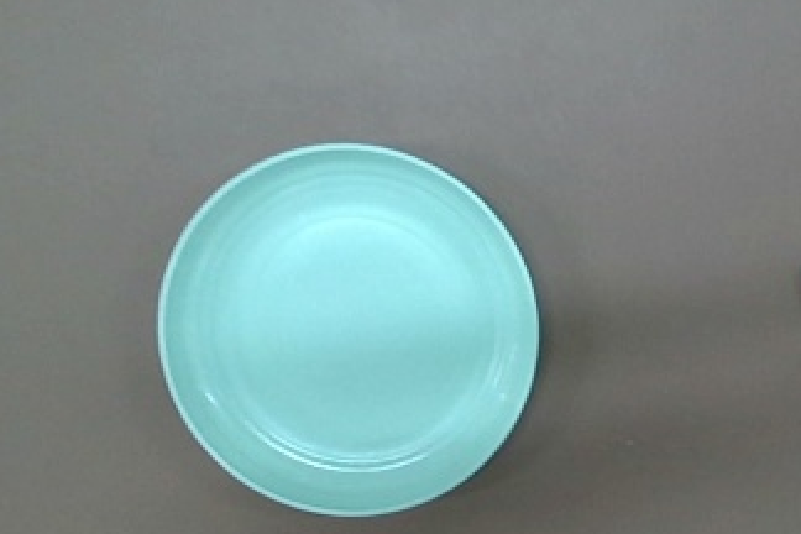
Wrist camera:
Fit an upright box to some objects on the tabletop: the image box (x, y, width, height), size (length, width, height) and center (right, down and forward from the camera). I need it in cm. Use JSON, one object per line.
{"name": "mint green plate", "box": [158, 143, 381, 374], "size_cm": [19.1, 19.1, 2.4], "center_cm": [-2.5, 3.4, 51.7]}

